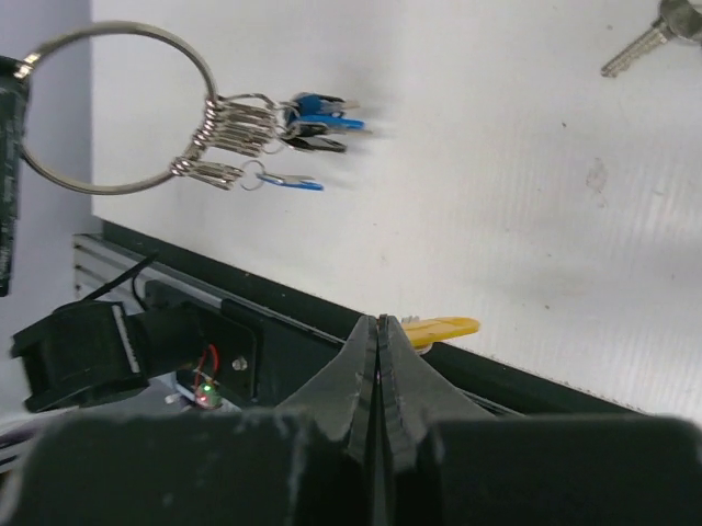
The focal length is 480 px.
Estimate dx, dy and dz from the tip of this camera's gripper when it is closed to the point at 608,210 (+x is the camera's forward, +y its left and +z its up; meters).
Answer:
(0.083, -0.122, 0.046)

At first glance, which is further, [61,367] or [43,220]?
[43,220]

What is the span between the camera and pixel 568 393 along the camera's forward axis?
0.842 ft

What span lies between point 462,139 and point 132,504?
0.917 ft

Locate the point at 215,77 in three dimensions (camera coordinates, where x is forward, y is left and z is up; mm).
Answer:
(435, 121, 168)

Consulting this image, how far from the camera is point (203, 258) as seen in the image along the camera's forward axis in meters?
0.479

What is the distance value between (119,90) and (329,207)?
35.1cm

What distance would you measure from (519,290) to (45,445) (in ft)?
0.859

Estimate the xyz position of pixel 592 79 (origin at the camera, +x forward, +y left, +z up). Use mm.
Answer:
(232, -123, 93)

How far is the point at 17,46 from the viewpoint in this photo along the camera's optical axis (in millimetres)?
575

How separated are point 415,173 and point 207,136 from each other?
0.134 m

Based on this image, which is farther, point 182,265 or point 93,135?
point 93,135

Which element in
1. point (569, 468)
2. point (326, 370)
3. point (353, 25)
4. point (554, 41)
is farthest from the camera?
point (353, 25)

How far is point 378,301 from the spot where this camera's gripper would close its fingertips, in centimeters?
18.7

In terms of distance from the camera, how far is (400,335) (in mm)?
120

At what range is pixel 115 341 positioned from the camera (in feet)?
1.331

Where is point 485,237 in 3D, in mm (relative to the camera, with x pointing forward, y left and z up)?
(278, -80, 15)

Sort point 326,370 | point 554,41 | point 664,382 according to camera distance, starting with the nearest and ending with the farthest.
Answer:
point 326,370, point 664,382, point 554,41

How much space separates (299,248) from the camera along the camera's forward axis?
15.08 inches

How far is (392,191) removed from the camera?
319mm

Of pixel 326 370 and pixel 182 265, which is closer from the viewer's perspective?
pixel 326 370

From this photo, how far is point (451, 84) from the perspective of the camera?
28.3cm

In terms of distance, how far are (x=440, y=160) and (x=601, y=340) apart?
0.140 metres

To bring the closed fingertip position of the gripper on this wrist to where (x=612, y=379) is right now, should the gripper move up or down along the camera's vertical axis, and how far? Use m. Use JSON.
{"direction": "down", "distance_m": 0.042}

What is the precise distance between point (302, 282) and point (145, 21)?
0.341m

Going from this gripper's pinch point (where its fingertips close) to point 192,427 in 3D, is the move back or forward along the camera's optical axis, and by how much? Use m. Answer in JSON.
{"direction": "back", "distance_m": 0.116}

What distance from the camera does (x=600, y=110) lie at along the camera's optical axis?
0.231 metres
